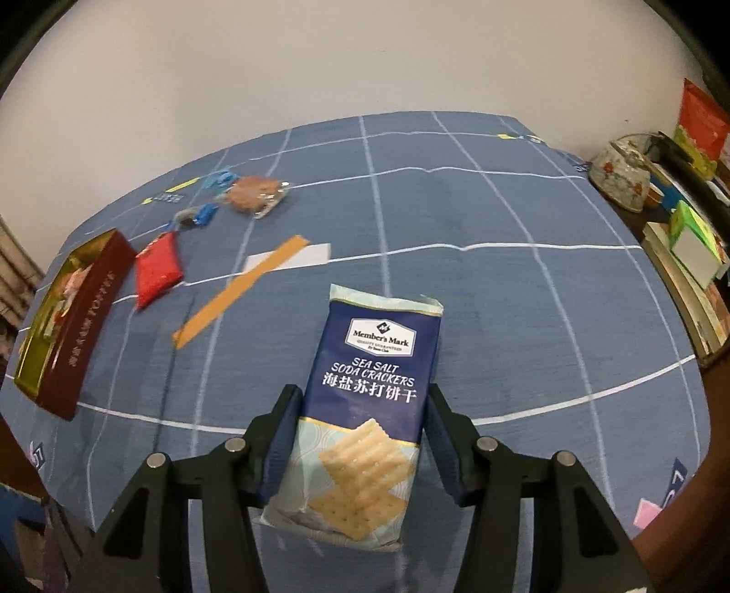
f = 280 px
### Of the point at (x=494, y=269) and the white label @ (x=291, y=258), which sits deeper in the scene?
the white label @ (x=291, y=258)

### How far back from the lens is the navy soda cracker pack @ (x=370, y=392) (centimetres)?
11.0 centimetres

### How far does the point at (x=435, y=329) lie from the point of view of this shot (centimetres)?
12.3 centimetres

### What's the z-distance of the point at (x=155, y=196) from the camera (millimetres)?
381 millimetres

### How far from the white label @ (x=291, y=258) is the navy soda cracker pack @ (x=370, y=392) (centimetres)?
14.4 centimetres

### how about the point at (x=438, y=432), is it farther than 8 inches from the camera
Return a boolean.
false

